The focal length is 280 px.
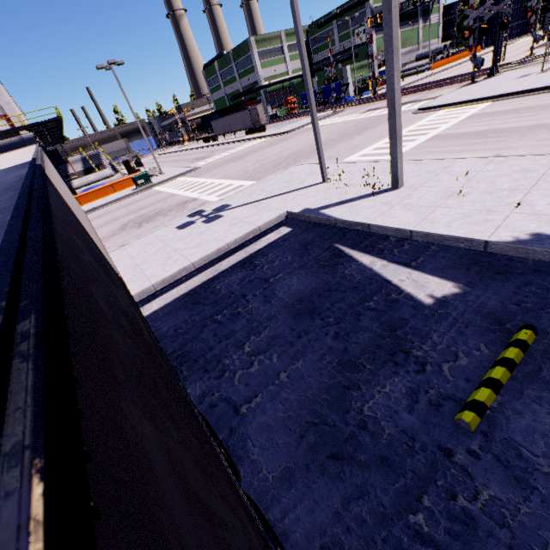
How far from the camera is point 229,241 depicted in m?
8.81

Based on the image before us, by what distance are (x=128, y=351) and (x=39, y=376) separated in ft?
4.07

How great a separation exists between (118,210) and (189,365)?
19374 mm

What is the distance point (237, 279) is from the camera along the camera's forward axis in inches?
308

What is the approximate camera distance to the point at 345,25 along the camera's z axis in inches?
2162

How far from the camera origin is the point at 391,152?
8.08 metres

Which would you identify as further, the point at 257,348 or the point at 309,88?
the point at 309,88

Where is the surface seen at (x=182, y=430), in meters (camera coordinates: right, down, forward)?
(-0.58, 0.99, 1.74)

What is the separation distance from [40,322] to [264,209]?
10.2 metres

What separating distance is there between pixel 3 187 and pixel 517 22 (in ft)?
345

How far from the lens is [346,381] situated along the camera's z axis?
4.60 meters

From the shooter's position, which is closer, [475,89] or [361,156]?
[361,156]

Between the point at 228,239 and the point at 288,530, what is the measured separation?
727 cm

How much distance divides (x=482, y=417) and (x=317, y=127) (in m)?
9.90

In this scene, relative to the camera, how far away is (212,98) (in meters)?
76.0

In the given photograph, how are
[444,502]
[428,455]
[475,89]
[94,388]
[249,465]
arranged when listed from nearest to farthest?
[94,388], [444,502], [428,455], [249,465], [475,89]

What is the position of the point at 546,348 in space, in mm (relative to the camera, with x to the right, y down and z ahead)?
(4219, 1140, 4266)

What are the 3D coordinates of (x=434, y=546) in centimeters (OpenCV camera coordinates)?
(167, 286, 289)

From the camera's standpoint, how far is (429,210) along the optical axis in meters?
6.82

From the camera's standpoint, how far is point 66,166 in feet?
162

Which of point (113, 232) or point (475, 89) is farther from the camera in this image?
point (475, 89)

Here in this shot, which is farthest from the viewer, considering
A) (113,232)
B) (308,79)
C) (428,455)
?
(113,232)

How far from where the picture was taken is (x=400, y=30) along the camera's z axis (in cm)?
5603
